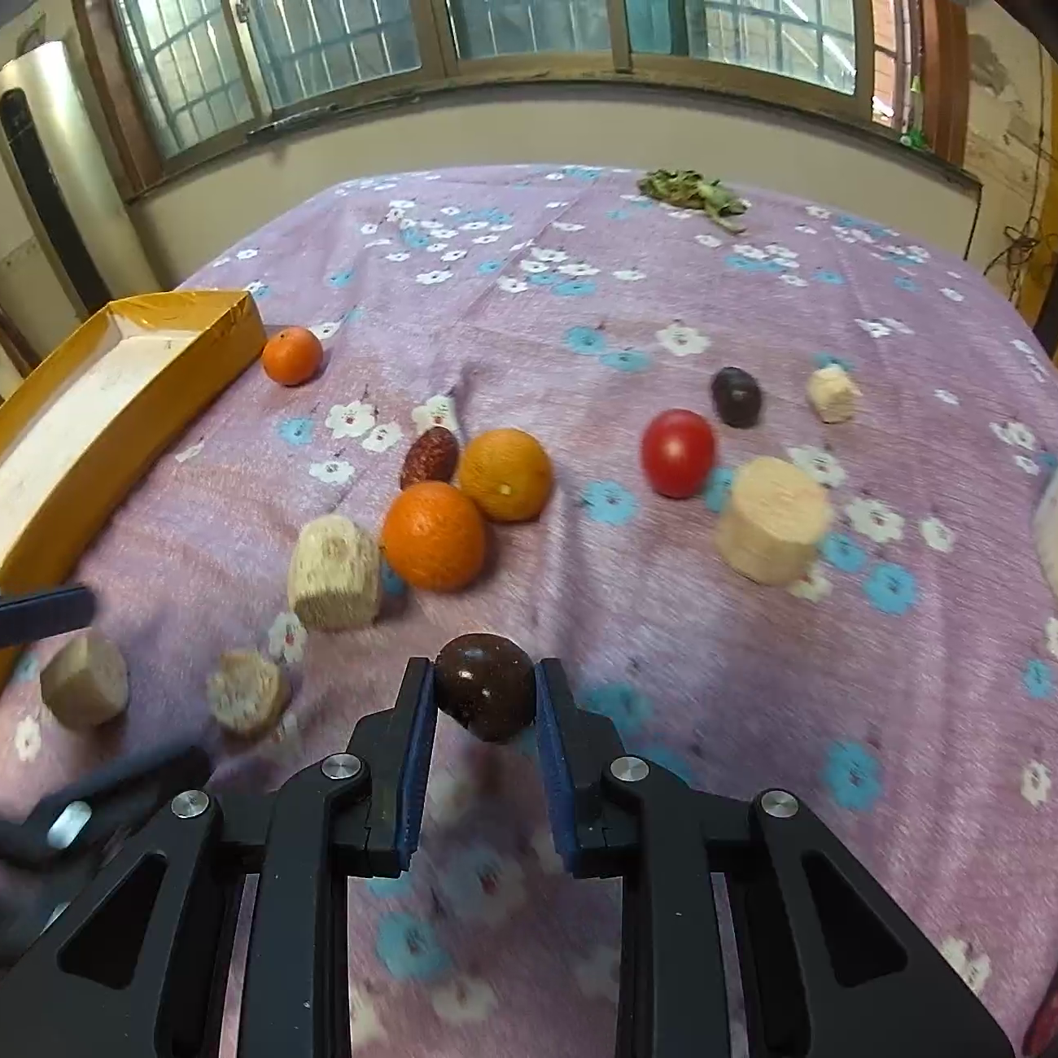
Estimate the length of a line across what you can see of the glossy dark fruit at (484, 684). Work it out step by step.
Physical size ~ 2.7 cm
Endpoints: (484, 633), (484, 741)
Size in pixels = 741 - 633 = 108 px
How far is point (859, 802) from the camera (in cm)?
10.2
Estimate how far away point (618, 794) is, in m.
0.073
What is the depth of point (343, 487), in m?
0.202
